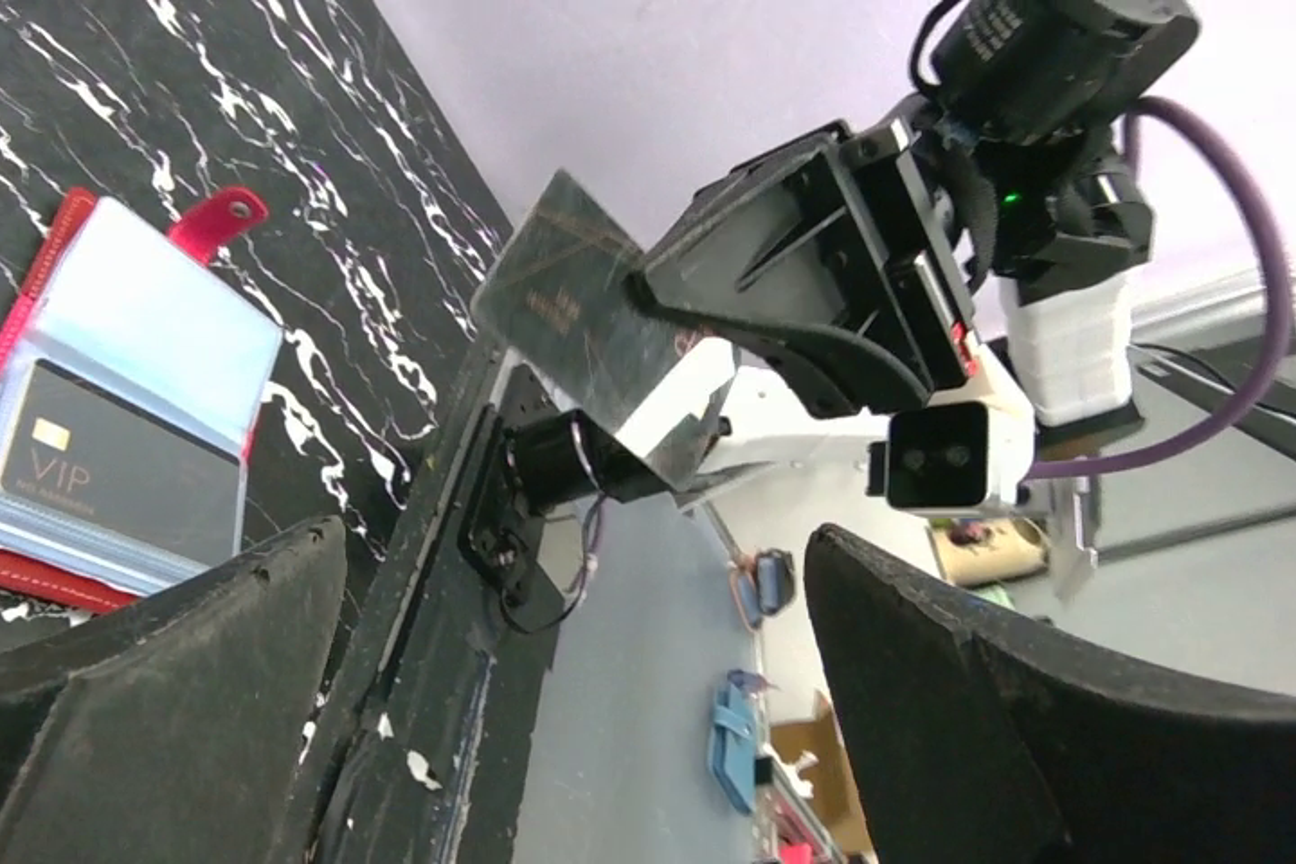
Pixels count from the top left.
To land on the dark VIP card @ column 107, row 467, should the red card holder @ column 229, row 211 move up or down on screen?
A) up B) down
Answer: B)
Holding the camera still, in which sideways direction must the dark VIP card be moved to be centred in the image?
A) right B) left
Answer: A)
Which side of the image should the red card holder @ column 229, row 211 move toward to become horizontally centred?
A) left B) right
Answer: B)
